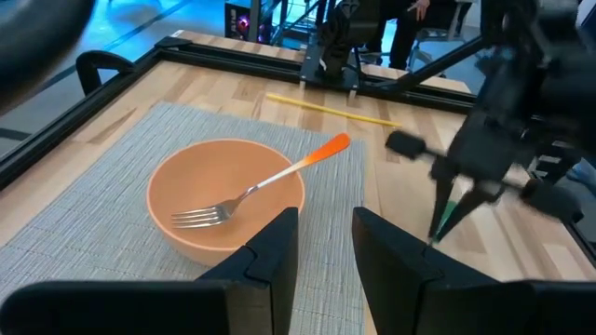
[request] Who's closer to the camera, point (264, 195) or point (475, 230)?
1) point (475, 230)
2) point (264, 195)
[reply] 2
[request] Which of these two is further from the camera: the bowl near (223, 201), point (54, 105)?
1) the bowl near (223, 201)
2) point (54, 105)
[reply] 2
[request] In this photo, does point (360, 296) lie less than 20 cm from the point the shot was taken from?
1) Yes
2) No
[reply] 2
